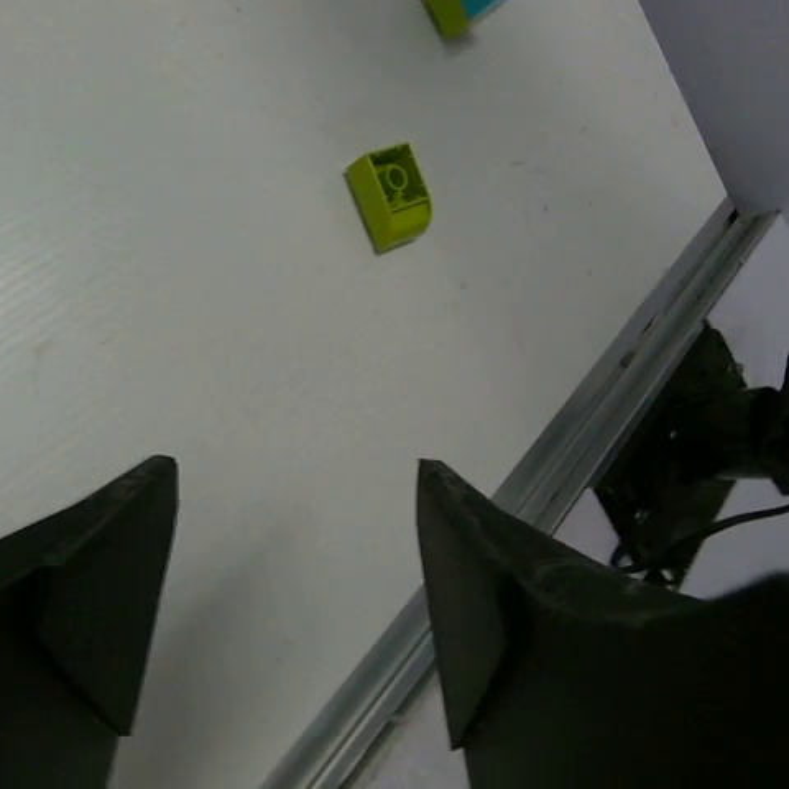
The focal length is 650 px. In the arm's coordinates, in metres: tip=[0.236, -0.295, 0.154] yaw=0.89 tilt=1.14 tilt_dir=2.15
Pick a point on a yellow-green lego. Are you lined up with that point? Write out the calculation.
Yellow-green lego: pixel (385, 179)
Where the gripper would land if it went straight down: (118, 485)
Offset right in the picture ≈ 0.122 m
Offset up in the picture ≈ 0.158 m
Picture right, in the arm's axes = (cos(yaw), sin(yaw)) = (cos(0.89), sin(0.89)) = (0.629, 0.777)
Picture up, in the arm's axes = (-sin(yaw), cos(yaw)) = (-0.777, 0.629)
Move = offset right · picture right + offset up · picture up = 0.122 · (0.629, 0.777) + 0.158 · (-0.777, 0.629) = (-0.046, 0.194) m
Goal = tip + move = (0.236, -0.295) + (-0.046, 0.194) = (0.190, -0.101) m
Length of the move = √((-0.046)² + 0.194²) = 0.199 m
Lined up (within 0.02 m)? 0.199 ≥ 0.02, so no
